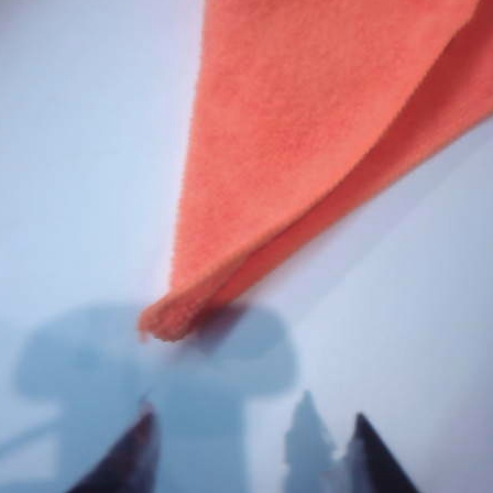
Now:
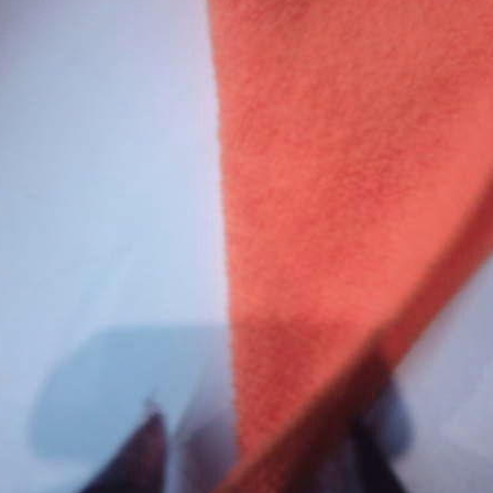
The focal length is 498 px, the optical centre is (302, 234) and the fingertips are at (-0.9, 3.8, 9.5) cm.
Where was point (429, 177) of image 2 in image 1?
[332, 145]
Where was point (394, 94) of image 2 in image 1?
[320, 84]
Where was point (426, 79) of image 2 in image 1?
[345, 79]
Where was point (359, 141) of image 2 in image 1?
[290, 110]
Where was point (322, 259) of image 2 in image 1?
[250, 184]
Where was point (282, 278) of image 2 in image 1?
[220, 190]
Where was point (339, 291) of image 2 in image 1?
[256, 206]
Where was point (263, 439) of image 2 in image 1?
[188, 281]
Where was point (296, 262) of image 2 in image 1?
[232, 182]
